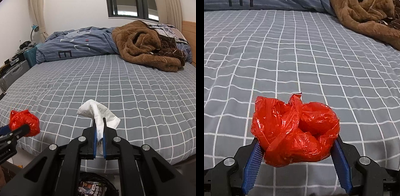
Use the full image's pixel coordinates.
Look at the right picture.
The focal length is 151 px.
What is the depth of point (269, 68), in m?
0.350
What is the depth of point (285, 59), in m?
0.386
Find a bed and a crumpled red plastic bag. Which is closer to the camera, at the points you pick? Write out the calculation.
Bed: at (273, 54), depth ~ 39.7 cm
Crumpled red plastic bag: at (295, 130), depth ~ 9.3 cm
Depths: 9.3 < 39.7
Answer: crumpled red plastic bag
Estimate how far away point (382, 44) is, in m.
0.606
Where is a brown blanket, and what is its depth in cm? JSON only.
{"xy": [371, 8], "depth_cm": 63.8}
